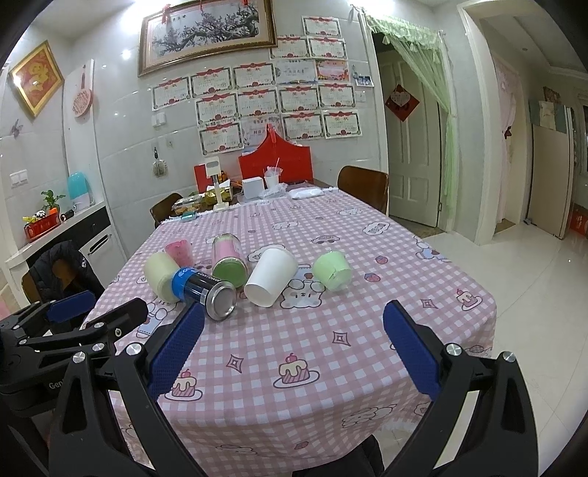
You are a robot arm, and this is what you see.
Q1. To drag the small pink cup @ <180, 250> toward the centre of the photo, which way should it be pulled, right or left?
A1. Right

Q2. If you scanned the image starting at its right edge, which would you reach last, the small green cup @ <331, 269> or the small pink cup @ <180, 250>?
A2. The small pink cup

